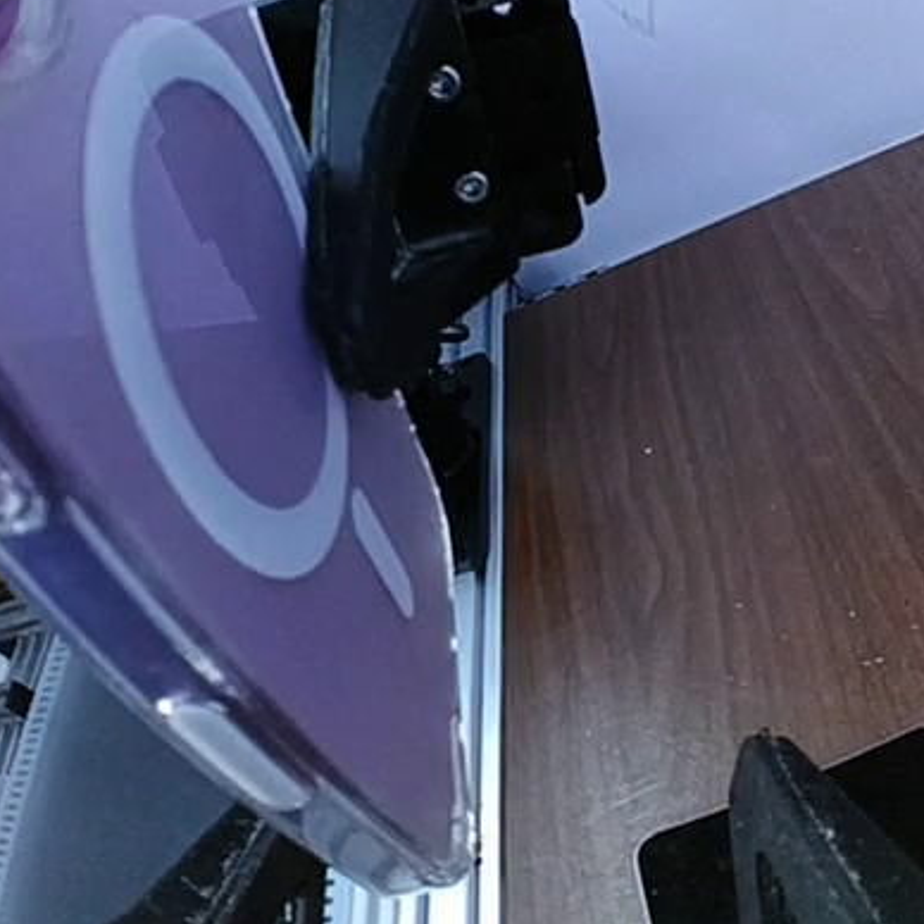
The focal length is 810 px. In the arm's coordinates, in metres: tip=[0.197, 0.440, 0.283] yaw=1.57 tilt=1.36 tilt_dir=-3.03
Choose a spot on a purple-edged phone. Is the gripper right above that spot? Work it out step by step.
Purple-edged phone: pixel (25, 153)
Going straight down, the gripper lands at: (529, 789)
Offset right in the picture ≈ 0.007 m (measured in the arm's xy plane; from this camera angle, the point appears left of the landing spot)
Offset up in the picture ≈ 0.004 m
Picture right, in the arm's axes = (cos(yaw), sin(yaw)) = (cos(1.57), sin(1.57)) = (0.001, 1.000)
Picture up, in the arm's axes = (-sin(yaw), cos(yaw)) = (-1.000, 0.001)
Move = offset right × picture right + offset up × picture up = 0.007 × (0.001, 1.000) + 0.004 × (-1.000, 0.001) = (-0.004, 0.007) m
New position = tip + move = (0.197, 0.440) + (-0.004, 0.007) = (0.193, 0.447) m
Distance to move = √((-0.004)² + 0.007²) = 0.008 m
Lined up (within 0.02 m)? 0.008 < 0.02, so yes
